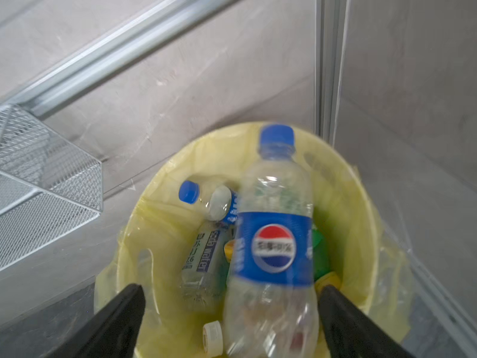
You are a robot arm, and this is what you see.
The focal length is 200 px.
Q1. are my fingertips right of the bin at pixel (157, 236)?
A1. yes

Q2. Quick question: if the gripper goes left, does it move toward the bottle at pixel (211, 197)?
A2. yes

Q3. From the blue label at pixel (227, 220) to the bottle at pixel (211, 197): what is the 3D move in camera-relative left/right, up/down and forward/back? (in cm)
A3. left: 2.5 cm; up: 3.7 cm; back: 1.0 cm

